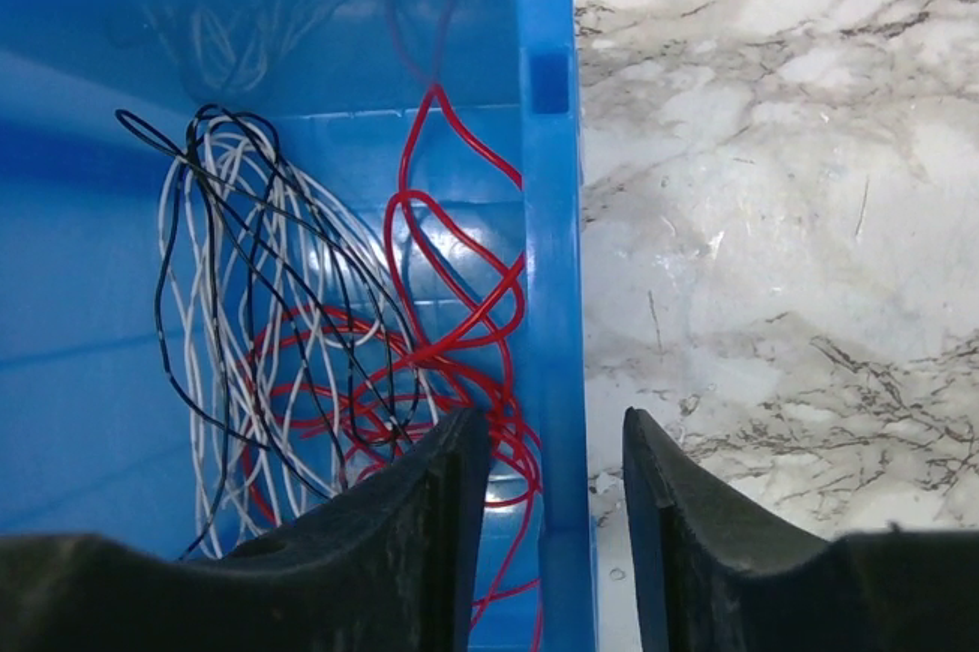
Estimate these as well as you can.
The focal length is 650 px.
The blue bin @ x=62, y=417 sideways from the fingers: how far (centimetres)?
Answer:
12.9 cm to the left
